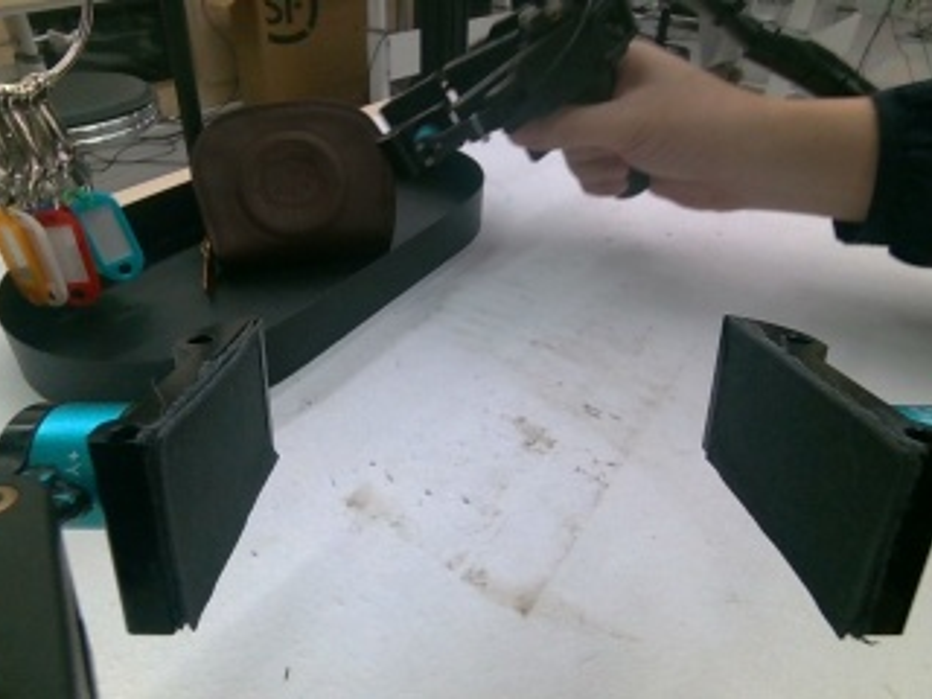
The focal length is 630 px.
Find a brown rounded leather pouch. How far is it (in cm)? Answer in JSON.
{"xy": [289, 170], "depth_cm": 32.2}
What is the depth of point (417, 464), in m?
0.244
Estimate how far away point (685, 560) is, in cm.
21.1
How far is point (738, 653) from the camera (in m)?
0.185
